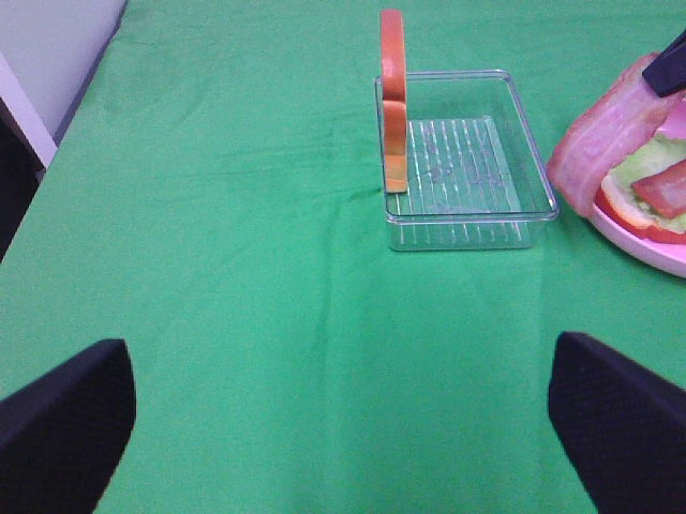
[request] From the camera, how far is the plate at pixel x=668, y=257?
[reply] 15.8 in
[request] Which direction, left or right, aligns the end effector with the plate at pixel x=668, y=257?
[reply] right
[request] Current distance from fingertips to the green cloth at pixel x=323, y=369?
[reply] 10.7 in
